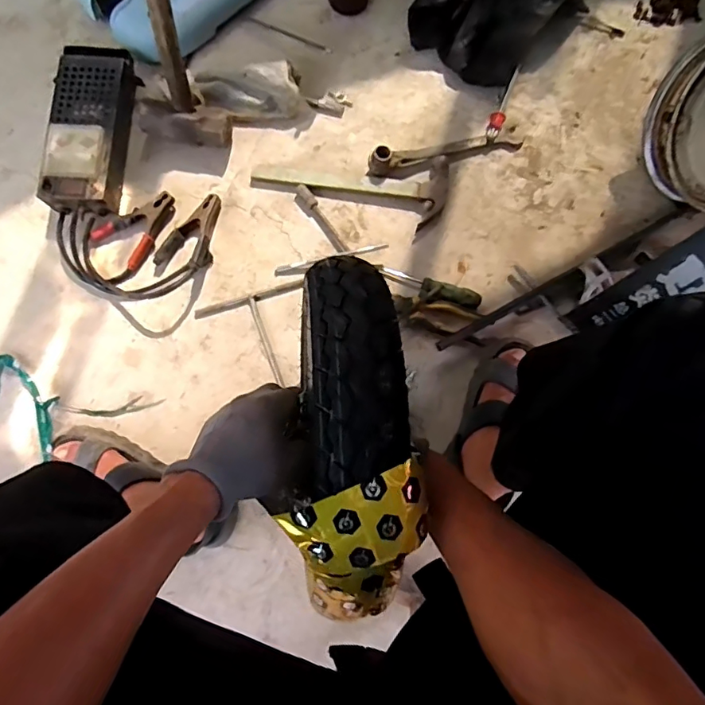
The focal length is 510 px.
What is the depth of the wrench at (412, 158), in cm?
86.4
